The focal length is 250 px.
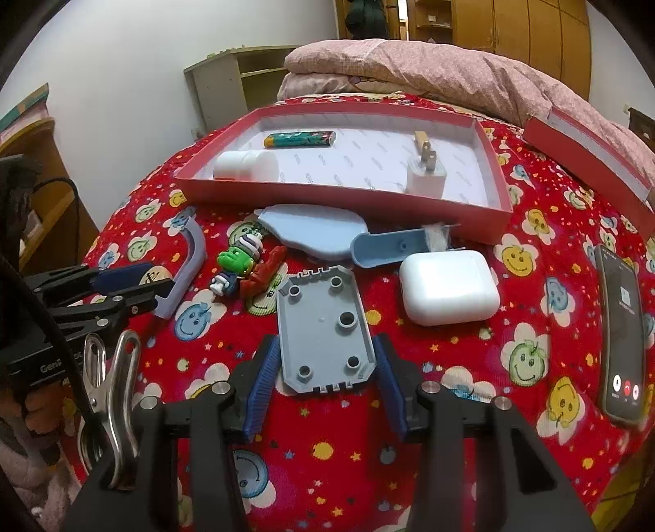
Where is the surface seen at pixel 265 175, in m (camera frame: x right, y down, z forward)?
(-0.049, -0.079, 0.184)

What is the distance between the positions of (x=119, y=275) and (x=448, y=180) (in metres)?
0.277

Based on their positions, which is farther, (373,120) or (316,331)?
(373,120)

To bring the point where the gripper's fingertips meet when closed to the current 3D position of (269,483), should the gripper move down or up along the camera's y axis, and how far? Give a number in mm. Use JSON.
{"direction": "down", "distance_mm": 61}

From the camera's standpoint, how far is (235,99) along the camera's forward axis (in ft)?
3.475

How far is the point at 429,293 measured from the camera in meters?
0.112

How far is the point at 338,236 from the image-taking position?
0.150 m

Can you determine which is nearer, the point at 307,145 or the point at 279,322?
the point at 279,322

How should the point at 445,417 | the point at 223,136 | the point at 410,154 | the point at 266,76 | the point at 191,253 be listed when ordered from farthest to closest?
the point at 266,76 > the point at 223,136 > the point at 410,154 > the point at 191,253 > the point at 445,417

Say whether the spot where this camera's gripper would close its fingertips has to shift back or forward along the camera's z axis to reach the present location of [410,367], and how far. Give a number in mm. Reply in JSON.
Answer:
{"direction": "back", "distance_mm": 39}

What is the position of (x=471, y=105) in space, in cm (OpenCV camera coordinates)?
(39.5, -46.9, 49.3)

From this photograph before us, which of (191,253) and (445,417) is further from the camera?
(191,253)

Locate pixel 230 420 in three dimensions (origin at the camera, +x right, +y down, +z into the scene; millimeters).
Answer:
(-31, 46, 66)

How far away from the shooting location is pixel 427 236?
0.141m

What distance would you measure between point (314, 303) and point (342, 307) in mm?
15

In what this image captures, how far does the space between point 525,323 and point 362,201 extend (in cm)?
12.8

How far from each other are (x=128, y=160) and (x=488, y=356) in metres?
1.512

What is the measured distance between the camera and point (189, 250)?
0.161 meters

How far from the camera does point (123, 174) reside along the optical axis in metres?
0.906

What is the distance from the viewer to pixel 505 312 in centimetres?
12.1

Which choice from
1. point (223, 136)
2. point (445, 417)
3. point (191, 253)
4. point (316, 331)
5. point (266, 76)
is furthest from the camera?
point (266, 76)

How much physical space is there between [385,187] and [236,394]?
0.177 meters

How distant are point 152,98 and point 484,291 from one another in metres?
1.580

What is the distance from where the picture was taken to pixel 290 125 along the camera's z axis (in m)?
0.286

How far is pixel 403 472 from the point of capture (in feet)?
0.279

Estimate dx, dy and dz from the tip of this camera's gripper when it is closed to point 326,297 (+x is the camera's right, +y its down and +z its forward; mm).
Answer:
(-2, -24, 6)

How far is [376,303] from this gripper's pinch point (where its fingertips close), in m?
0.034
